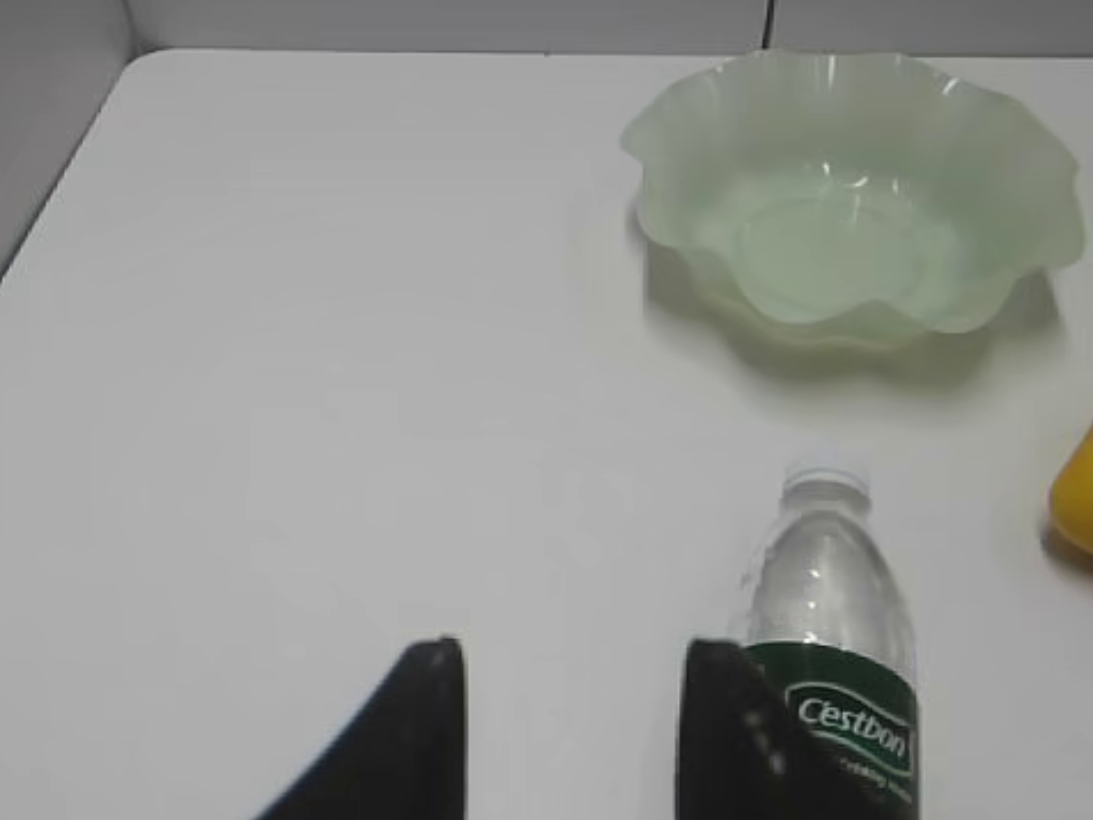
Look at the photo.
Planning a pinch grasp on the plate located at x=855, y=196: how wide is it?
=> 19.8 cm
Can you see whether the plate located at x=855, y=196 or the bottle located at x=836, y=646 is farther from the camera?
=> the plate
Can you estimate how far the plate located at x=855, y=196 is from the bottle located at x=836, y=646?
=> 31.3 cm
